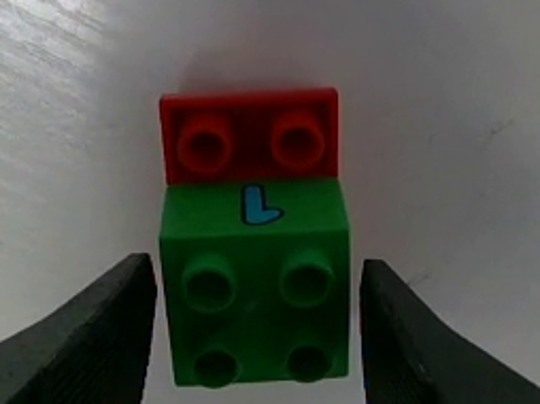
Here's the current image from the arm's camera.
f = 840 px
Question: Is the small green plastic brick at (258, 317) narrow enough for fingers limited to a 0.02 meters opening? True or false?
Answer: False

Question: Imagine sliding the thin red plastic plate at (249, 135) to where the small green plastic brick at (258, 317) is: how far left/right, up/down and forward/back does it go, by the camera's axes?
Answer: 0.002 meters right / 0.032 meters down / 0.005 meters back

